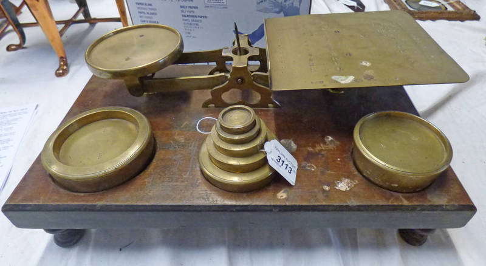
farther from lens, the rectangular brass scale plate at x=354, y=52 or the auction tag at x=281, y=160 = rectangular brass scale plate
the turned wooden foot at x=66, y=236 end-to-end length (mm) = 39
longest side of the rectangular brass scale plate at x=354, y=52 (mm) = 194
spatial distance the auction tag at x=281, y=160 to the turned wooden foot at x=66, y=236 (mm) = 232
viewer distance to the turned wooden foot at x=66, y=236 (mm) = 388
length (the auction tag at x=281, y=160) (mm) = 42
